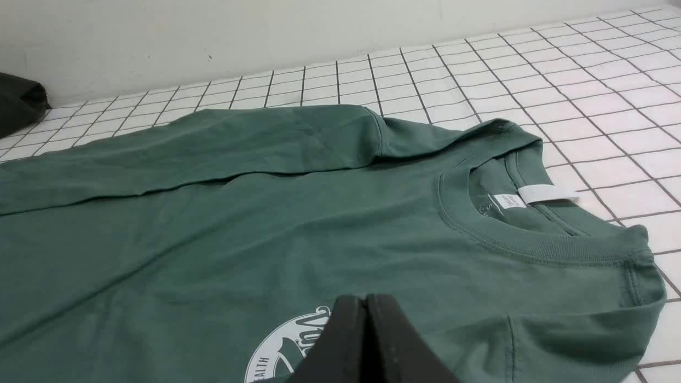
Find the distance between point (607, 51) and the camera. It's roughly 59.7 cm from the lens.
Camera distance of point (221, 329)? It's 32.2 cm away.
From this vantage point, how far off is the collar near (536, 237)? The depth is 34.2 cm.
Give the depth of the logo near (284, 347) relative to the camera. It's 30.0 cm away.
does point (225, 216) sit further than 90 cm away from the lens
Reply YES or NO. NO
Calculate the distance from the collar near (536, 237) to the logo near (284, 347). Close to 18.5 cm.
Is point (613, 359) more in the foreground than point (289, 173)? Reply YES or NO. YES
